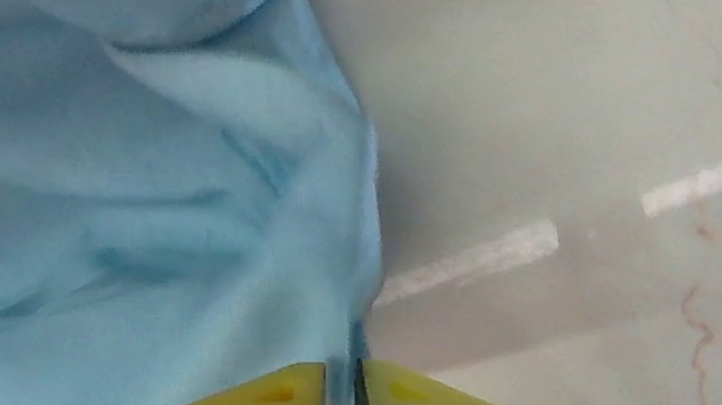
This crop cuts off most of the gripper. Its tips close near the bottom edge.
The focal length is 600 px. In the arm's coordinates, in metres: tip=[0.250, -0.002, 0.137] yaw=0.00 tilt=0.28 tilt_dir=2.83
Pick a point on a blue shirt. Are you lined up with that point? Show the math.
Blue shirt: pixel (80, 194)
Spot straight below the gripper: (437, 143)
Error right in the picture ≈ -0.135 m
Error up in the picture ≈ -0.028 m
Picture right, in the arm's axes = (cos(yaw), sin(yaw)) = (cos(0.00), sin(0.00)) = (1.000, 0.000)
Picture up, in the arm's axes = (-sin(yaw), cos(yaw)) = (0.000, 1.000)
Move = error right × picture right + error up × picture up = -0.135 × (1.000, 0.000) + (-0.028) × (0.000, 1.000) = (-0.135, -0.028) m
Target = tip + move = (0.250, -0.002) + (-0.135, -0.028) = (0.115, -0.030) m
Length of the move = √((-0.135)² + (-0.028)²) = 0.138 m
Lined up (within 0.02 m)? 0.138 ≥ 0.02, so no
